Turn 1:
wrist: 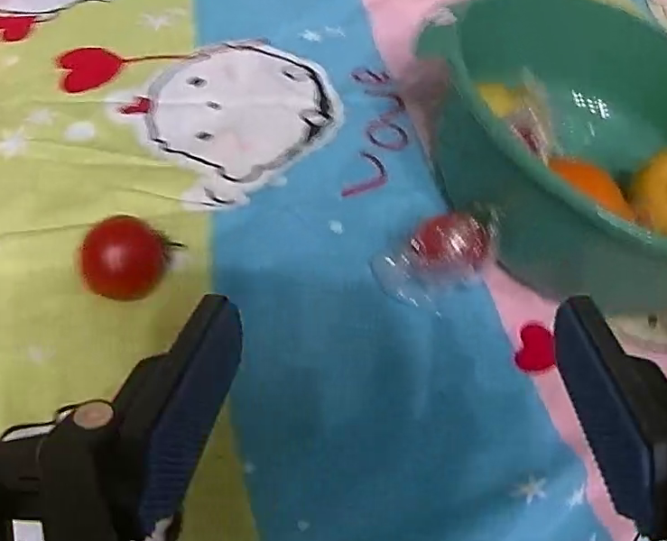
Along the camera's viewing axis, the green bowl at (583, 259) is 20.6 centimetres out.
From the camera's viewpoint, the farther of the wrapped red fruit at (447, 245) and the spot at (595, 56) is the spot at (595, 56).
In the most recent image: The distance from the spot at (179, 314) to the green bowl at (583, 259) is 16.0 centimetres.
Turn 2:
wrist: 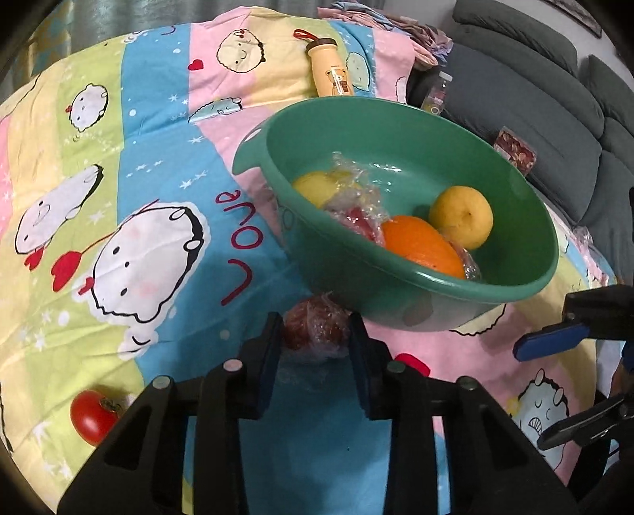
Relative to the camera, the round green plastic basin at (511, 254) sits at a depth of 14.0 centimetres.
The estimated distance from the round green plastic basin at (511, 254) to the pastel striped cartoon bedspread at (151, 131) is 48.6 centimetres.
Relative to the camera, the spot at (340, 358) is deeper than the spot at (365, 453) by 3.2 centimetres.
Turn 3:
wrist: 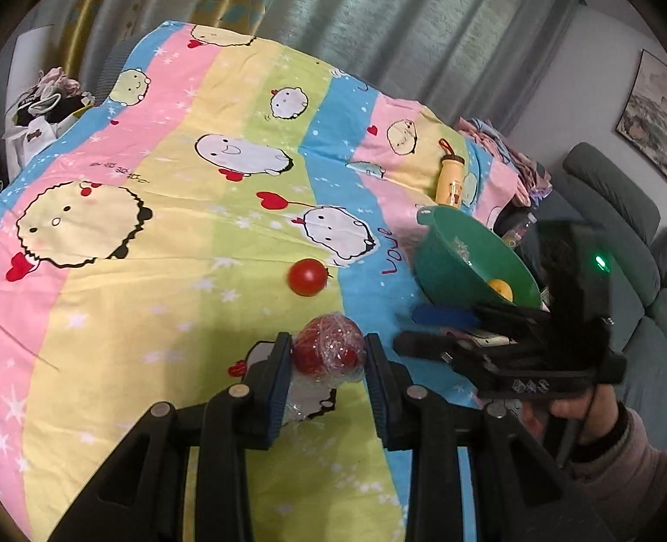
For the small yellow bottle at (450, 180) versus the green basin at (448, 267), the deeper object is the small yellow bottle.
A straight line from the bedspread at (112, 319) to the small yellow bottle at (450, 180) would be 69.7 centimetres long.
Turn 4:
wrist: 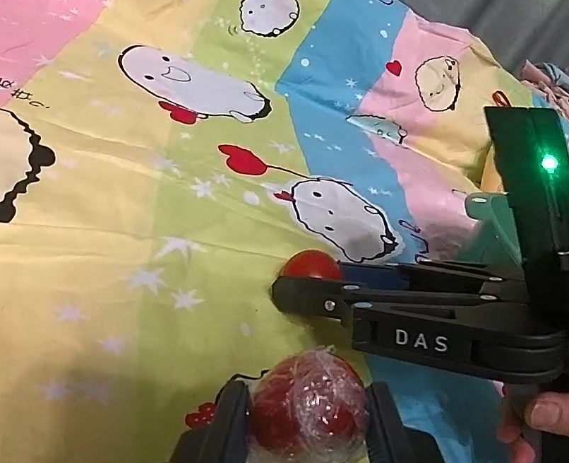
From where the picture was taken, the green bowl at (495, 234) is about 29.2 centimetres away.
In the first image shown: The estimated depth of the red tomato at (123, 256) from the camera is 19.5 centimetres.
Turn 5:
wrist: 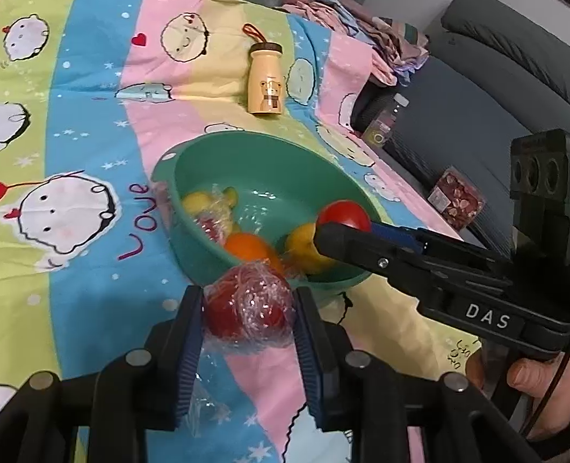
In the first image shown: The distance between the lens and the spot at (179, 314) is 21.0 centimetres.
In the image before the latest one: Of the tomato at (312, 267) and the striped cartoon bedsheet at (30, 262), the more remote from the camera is the tomato.
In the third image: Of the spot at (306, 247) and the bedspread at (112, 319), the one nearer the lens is the bedspread at (112, 319).
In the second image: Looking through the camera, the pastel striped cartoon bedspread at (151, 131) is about 28.5 centimetres away.
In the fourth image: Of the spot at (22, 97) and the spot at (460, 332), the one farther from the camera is the spot at (22, 97).
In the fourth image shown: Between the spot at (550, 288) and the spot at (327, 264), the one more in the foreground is the spot at (550, 288).
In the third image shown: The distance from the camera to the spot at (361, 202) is 42.4 centimetres.
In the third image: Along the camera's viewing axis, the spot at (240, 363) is 16.2 centimetres out.
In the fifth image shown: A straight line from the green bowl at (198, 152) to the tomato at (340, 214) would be 18.5 centimetres long.
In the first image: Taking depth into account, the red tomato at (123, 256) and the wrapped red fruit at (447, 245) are 12.7 centimetres apart.
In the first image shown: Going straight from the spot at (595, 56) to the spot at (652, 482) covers 32.5 centimetres.
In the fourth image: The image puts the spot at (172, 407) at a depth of 15.5 centimetres.
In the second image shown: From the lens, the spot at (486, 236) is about 14.9 centimetres away.
